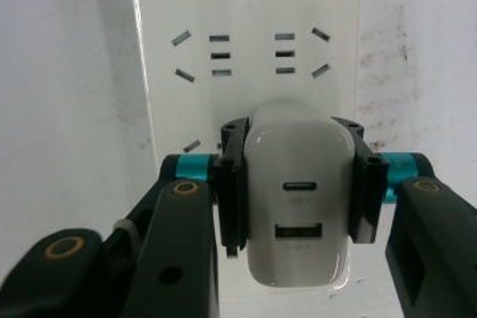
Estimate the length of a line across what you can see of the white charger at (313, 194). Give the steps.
Actual size: about 2.8 cm
Edges: (248, 194), (350, 194)
Size in pixels = 350 - 248 = 102 px
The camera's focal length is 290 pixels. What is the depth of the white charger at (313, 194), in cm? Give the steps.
Distance from the camera = focal length * actual size / size in pixels = 290 * 2.8 / 102 = 8.0 cm
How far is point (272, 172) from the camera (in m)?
0.076
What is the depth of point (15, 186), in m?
0.147
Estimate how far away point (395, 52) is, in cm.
14.5
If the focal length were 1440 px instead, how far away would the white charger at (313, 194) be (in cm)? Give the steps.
Distance from the camera = focal length * actual size / size in pixels = 1440 * 2.8 / 102 = 39.5 cm
